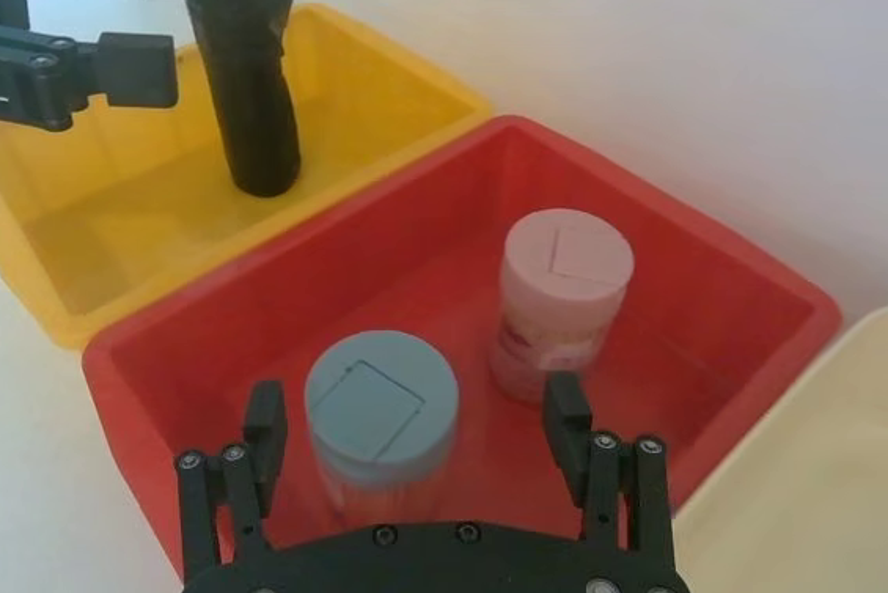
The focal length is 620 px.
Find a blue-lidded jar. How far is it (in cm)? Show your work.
Location: (381, 425)
Opposite edges: (310, 433), (455, 420)
Size in pixels = sqrt((455 - 310)^2 + (433 - 420)^2) = 146 px
Actual size: about 4.5 cm
Depth = focal length * actual size / size in pixels = 620 * 4.5 / 146 = 19.1 cm
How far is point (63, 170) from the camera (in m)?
0.36
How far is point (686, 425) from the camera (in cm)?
27.4
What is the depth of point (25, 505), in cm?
26.7
